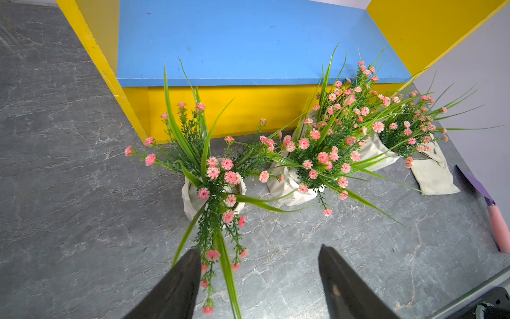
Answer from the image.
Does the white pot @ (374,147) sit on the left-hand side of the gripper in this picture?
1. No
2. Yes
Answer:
1
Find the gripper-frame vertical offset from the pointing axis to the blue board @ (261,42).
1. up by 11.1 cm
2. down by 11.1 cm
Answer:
1
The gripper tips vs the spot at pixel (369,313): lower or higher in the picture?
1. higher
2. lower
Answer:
1
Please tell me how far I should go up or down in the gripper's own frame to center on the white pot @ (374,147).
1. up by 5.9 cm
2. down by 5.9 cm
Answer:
2
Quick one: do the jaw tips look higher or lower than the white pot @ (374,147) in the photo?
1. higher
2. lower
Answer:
2
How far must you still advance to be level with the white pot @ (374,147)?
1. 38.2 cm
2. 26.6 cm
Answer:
2
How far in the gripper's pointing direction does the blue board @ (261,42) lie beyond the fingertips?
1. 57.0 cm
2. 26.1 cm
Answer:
2
